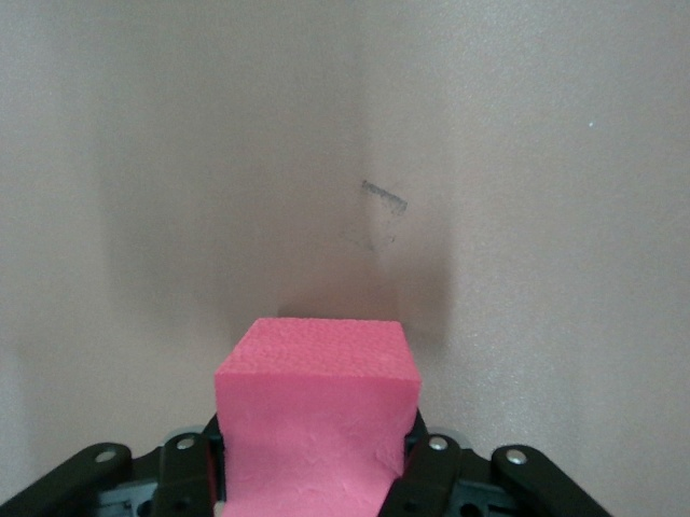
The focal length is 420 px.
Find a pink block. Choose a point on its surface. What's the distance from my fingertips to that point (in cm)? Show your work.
Where the fingertips would meet: at (322, 420), depth: about 16.4 cm
Pink block: at (317, 395), depth: about 11.8 cm
Ahead = object depth - fingertip depth = 11.8 - 16.4 = -4.6 cm
Right of the fingertips: about 0.2 cm
Down from the fingertips: about -2.5 cm
Total distance = sqrt(ahead^2 + right^2 + down^2) = sqrt((-4.6)^2 + 0.2^2 + (-2.5)^2) = 5.2 cm
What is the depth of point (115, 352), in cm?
18.9
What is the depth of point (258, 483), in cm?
12.4
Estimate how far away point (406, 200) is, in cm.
16.6
